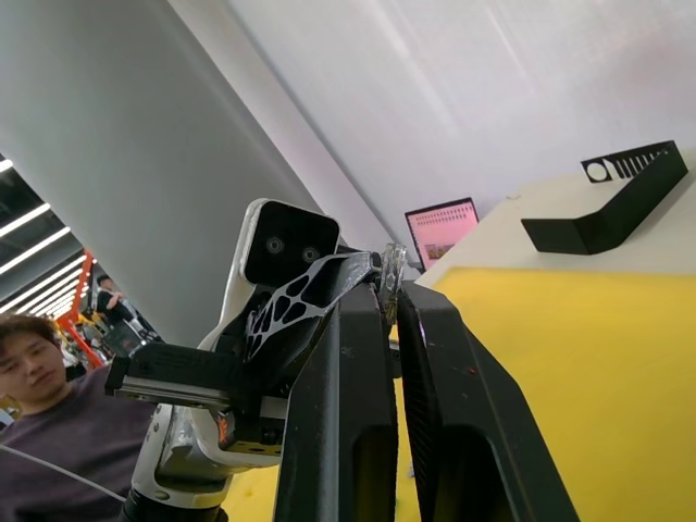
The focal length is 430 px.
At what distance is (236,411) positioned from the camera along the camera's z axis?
148mm

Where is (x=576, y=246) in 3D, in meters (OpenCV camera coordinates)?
(0.305, -0.021, 0.567)

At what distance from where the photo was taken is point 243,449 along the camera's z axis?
6.08 inches

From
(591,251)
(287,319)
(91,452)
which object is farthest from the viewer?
(91,452)

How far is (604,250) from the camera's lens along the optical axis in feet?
1.821

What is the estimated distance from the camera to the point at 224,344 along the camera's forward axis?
0.165 meters

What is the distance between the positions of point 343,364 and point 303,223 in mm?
153

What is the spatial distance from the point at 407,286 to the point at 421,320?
0.78 inches

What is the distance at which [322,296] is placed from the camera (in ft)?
0.418

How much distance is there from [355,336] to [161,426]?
235 mm

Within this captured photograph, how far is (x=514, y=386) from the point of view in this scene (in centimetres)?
6.6

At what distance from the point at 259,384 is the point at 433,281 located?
622mm

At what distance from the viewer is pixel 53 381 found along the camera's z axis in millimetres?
976

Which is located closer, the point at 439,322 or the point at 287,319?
the point at 439,322

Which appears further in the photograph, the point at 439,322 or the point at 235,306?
the point at 235,306

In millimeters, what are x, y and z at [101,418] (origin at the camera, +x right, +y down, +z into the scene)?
(-570, 361, 983)

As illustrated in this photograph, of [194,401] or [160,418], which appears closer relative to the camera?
[194,401]

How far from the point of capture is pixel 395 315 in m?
0.094

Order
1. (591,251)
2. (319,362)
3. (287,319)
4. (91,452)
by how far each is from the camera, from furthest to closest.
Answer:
1. (91,452)
2. (591,251)
3. (287,319)
4. (319,362)

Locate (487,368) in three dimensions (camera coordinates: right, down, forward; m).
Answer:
(0.022, 0.017, 0.068)

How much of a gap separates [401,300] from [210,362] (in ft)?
0.299

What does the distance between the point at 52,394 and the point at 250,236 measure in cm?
104.6

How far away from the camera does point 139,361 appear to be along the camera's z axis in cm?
14.6
